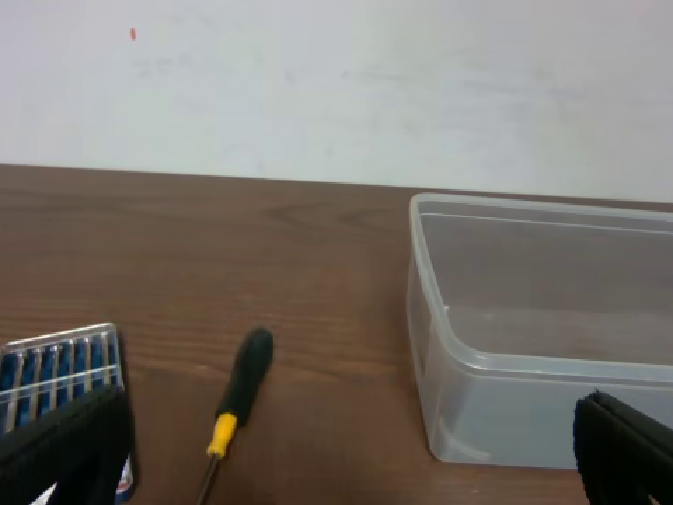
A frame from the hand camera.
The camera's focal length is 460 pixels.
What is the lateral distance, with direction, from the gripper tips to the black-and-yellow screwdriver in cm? 7.2cm left
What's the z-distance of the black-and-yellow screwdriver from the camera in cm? 33.6cm
